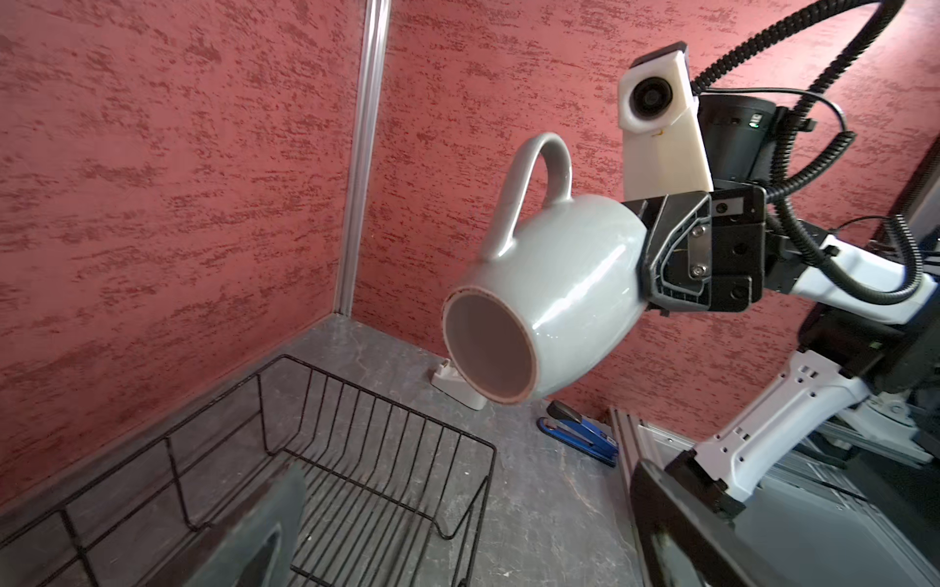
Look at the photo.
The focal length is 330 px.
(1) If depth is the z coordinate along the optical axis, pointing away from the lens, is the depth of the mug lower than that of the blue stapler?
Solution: Yes
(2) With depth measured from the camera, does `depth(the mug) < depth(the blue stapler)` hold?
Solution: Yes
